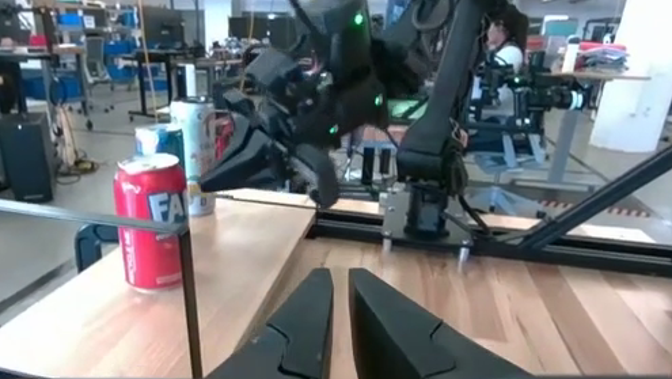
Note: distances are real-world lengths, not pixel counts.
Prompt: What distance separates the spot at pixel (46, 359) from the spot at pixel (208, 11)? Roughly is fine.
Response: About 16 feet apart.

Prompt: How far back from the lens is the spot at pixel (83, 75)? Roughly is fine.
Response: 14 feet from the camera.

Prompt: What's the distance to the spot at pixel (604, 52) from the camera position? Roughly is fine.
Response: Maybe 12 feet.

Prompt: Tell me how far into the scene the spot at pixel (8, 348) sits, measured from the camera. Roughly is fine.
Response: The spot at pixel (8, 348) sits about 1 foot away.

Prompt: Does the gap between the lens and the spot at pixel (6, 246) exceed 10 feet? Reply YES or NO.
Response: NO.

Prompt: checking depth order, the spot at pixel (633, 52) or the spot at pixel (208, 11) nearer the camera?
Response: The spot at pixel (633, 52) is nearer.

